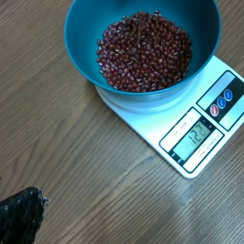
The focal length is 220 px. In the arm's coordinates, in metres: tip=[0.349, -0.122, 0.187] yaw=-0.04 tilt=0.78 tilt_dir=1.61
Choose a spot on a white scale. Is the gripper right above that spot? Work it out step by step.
White scale: at (203, 136)
Going straight down, the gripper lands at: (160, 196)
Error right in the picture ≈ 0.056 m
Error up in the picture ≈ 0.073 m
Picture right, in the arm's axes = (cos(yaw), sin(yaw)) = (cos(-0.04), sin(-0.04)) = (0.999, -0.040)
Picture up, in the arm's axes = (-sin(yaw), cos(yaw)) = (0.040, 0.999)
Move = error right × picture right + error up × picture up = 0.056 × (0.999, -0.040) + 0.073 × (0.040, 0.999) = (0.059, 0.071) m
New position = tip + move = (0.349, -0.122) + (0.059, 0.071) = (0.408, -0.051) m
Distance to move = √(0.059² + 0.071²) = 0.092 m
Lined up (within 0.02 m)? 0.092 ≥ 0.02, so no
